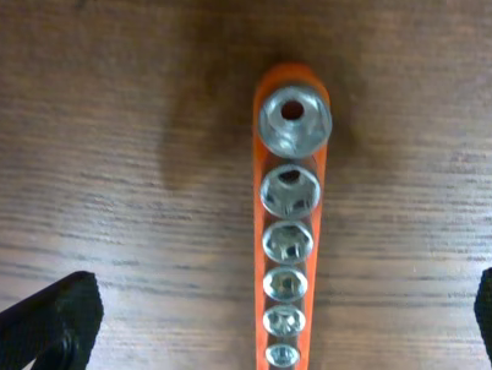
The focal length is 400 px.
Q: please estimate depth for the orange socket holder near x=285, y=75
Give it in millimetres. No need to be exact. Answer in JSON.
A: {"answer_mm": 93}
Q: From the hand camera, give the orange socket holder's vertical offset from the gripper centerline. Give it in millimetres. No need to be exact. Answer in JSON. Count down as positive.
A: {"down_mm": -47}
